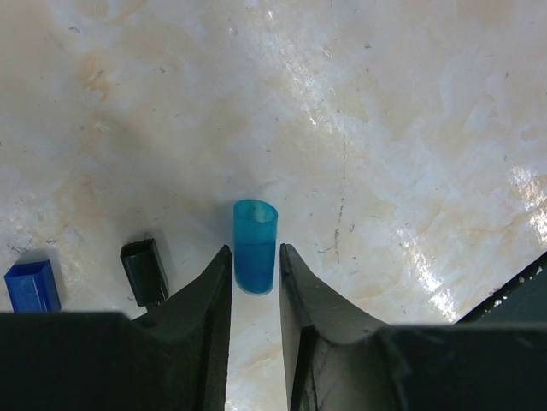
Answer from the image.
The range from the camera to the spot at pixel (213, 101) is 140 millimeters.
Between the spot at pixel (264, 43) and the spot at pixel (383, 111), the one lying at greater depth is the spot at pixel (383, 111).
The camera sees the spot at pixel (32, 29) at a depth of 117 millimeters.
